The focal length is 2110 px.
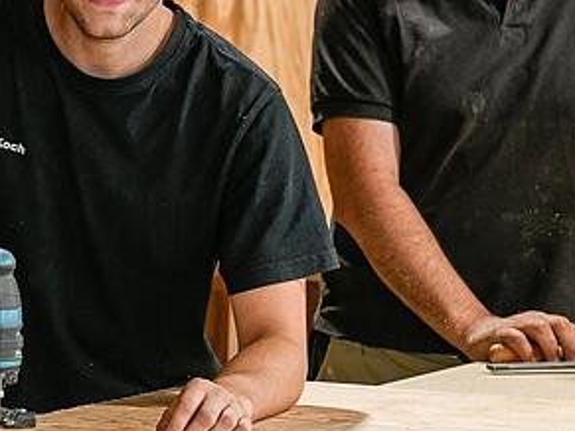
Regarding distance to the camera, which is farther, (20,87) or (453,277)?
(453,277)

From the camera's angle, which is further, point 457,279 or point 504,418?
point 457,279

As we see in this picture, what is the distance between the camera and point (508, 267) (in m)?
3.44

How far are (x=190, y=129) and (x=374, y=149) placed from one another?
2.44ft

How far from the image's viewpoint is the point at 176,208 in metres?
2.64

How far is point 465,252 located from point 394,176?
0.67ft

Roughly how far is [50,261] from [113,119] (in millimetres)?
197

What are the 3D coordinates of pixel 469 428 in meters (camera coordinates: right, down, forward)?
(0.22, 0.26, 2.57)

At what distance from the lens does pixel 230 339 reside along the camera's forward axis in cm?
492

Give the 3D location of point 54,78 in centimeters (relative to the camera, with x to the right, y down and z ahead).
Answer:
(-30, -17, 267)

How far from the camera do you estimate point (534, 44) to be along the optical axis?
3.40 m

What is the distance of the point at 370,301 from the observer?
3454mm

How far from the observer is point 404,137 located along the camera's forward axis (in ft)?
11.2

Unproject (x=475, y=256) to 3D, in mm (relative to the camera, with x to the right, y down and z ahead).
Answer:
(302, 65, 3435)

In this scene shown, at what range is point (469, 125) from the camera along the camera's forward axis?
3.39 meters

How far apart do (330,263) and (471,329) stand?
591mm

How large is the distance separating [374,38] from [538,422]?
37.9 inches

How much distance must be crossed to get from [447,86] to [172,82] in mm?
847

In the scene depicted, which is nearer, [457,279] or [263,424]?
[263,424]

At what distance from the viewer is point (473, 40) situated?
11.1 ft

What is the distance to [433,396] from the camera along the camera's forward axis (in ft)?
9.10
